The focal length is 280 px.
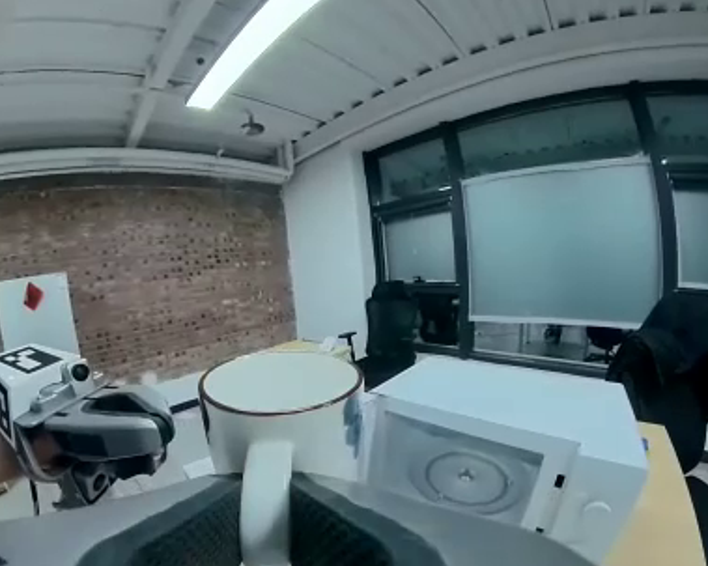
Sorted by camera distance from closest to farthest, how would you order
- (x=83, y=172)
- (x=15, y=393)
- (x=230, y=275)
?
(x=15, y=393) → (x=83, y=172) → (x=230, y=275)

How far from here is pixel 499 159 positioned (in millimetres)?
2598

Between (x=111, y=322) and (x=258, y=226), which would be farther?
(x=258, y=226)

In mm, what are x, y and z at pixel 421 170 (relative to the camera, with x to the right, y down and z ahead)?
(733, -1181, 3074)

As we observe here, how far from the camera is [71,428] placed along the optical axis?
115 mm

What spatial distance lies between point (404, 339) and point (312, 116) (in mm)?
2442

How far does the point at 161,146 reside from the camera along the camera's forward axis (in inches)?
100.32

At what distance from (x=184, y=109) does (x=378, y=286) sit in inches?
97.00

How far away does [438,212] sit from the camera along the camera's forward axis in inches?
116.56

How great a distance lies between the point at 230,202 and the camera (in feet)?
10.25

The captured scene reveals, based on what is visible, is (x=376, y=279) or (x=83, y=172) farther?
(x=376, y=279)

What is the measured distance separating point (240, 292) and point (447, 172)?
8.438 feet

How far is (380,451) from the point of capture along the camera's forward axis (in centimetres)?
52.4

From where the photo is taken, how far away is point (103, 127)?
1.87m

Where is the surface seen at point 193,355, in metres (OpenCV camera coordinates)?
(-1.697, 0.753, 2.611)

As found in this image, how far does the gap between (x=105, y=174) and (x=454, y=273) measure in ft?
11.43

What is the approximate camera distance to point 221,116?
2.43m
